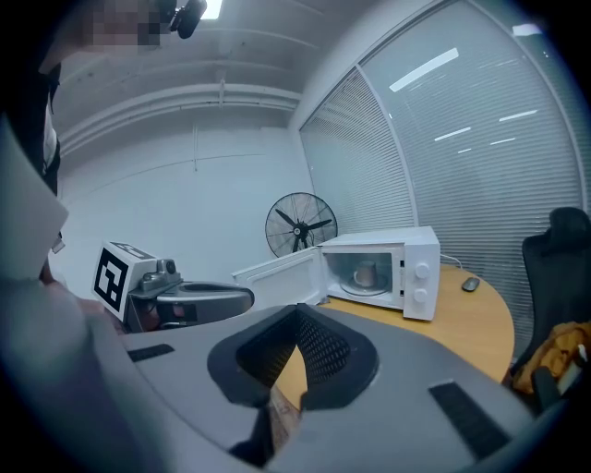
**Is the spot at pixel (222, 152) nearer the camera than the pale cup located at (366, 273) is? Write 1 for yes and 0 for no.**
0

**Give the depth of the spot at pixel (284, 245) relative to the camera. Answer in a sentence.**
From where the picture was taken, the spot at pixel (284, 245) is about 1.50 m away.

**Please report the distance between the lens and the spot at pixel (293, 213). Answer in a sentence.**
From where the picture was taken, the spot at pixel (293, 213) is about 1.44 m away.

